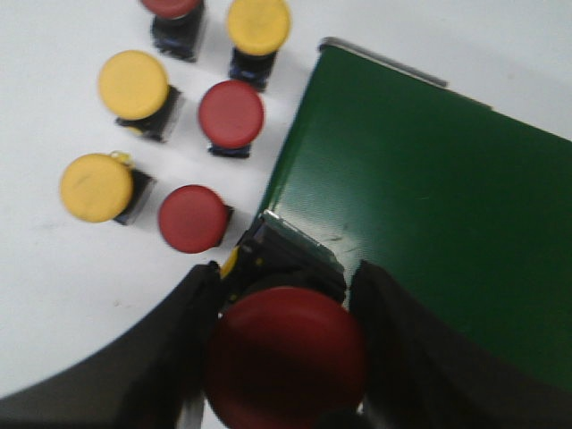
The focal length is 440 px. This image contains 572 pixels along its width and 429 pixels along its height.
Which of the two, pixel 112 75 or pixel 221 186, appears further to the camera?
pixel 221 186

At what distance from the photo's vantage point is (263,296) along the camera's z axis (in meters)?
0.102

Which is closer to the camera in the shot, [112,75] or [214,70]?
[112,75]

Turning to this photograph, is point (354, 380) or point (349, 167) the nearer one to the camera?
point (354, 380)

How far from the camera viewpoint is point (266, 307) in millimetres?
100

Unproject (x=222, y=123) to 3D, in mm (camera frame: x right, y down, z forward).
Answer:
(-36, -40, 247)

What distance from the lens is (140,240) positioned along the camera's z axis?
0.314 m

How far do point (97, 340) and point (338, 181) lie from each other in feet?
0.661

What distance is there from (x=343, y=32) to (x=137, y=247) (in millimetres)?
221

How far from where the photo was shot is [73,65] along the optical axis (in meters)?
0.315

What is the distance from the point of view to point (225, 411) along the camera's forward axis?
0.321ft

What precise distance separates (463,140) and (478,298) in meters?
0.094

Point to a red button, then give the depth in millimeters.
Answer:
[286,353], 97 millimeters

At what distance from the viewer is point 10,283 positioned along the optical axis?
0.304 metres

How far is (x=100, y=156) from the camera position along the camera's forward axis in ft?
0.802

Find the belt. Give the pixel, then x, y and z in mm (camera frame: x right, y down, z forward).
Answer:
[429,224], at (85, 18, 262)

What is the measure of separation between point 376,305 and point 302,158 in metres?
0.159

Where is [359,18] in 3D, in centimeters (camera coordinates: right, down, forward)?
(5.6, -13.5, 33.7)

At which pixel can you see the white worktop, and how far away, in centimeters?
(54,286), 30.7 centimeters

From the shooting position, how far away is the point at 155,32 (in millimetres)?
286
